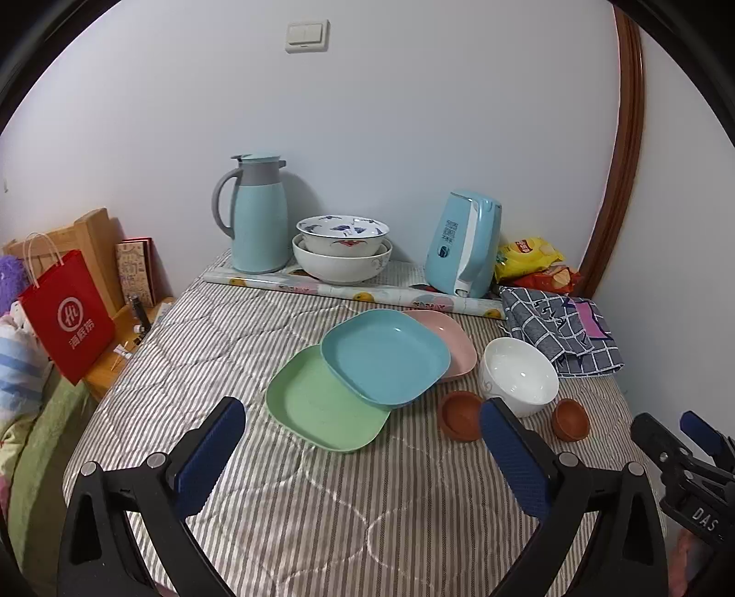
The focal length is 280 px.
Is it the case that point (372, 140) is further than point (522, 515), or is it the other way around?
point (372, 140)

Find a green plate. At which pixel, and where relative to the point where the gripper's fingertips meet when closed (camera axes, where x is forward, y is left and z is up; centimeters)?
[317, 404], offset (20.2, 5.6, -7.0)

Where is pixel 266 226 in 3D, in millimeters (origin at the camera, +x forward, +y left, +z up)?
(508, 189, 182)

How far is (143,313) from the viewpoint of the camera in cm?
59.7

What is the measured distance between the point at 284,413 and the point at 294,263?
0.383 metres

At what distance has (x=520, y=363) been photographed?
1.228 feet

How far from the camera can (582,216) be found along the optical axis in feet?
1.797

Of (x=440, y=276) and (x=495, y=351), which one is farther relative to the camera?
(x=440, y=276)

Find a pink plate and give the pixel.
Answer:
(452, 340)

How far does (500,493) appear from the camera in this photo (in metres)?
0.250

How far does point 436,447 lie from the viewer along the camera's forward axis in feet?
0.991

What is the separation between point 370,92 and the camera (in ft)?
1.441

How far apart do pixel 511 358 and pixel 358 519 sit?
0.306 m

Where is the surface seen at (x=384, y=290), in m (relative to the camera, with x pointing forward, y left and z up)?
(0.506, -0.039, 0.053)

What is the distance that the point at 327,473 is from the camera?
0.872ft

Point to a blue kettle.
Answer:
(464, 243)

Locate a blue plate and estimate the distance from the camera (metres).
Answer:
[386, 356], 0.365 metres

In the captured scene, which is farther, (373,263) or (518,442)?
(373,263)

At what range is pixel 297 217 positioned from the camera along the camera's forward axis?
0.617 m

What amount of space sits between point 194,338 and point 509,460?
1.486 feet

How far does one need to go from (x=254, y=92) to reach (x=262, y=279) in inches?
16.82

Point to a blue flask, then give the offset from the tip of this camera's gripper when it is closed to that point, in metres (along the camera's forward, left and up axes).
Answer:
(257, 213), offset (0.355, 0.201, 0.236)
